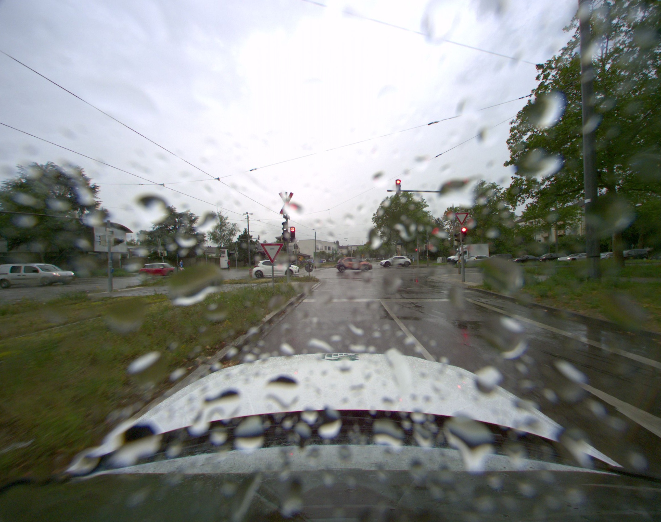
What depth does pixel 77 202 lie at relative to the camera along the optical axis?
40.2 metres

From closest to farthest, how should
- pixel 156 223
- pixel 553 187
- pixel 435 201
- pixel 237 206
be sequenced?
pixel 237 206, pixel 435 201, pixel 553 187, pixel 156 223

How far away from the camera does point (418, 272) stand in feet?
75.2

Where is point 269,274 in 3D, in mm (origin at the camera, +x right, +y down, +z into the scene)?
(-5582, 1287, 21108)

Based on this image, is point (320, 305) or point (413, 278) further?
point (413, 278)

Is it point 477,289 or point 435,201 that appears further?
point 435,201

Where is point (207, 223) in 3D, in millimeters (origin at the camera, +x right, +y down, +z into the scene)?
(-27953, -7758, 54212)

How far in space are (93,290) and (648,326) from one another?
20.6 m

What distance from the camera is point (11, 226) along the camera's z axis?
1263 inches

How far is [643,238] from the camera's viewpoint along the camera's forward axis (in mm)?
51045

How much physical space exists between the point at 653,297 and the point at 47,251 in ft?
209

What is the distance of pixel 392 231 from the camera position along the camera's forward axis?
54.0 m

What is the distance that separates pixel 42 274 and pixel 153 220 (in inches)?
2309

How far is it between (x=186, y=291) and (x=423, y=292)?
11.5m

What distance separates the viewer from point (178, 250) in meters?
49.1

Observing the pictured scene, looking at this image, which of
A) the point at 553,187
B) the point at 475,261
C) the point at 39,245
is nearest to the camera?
the point at 553,187

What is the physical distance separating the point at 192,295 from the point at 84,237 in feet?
163

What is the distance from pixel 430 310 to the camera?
7159mm

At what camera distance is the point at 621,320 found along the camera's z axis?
5.36 metres

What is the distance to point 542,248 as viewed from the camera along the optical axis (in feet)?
190

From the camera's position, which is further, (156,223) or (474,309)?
(156,223)

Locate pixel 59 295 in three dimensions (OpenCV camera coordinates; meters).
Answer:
(-10.83, 1.38, 9.71)

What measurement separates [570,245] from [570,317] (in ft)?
223
